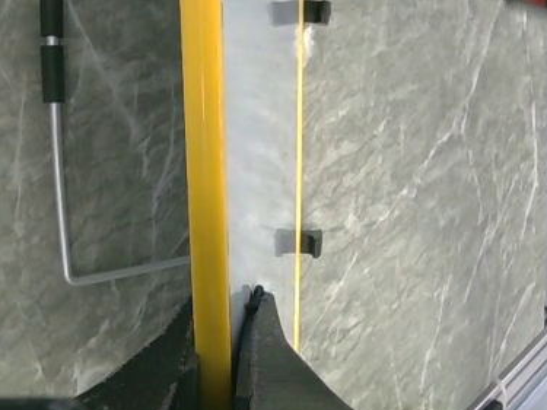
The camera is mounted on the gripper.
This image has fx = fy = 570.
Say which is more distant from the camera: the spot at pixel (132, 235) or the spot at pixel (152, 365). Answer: the spot at pixel (132, 235)
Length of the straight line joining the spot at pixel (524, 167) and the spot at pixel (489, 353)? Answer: 8.5 inches
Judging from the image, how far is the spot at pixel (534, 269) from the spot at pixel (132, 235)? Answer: 21.8 inches
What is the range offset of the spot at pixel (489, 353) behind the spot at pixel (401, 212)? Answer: 6.5 inches
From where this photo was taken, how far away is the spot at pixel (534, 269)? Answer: 27.6 inches
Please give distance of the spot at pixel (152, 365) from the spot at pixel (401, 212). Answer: 16.5 inches
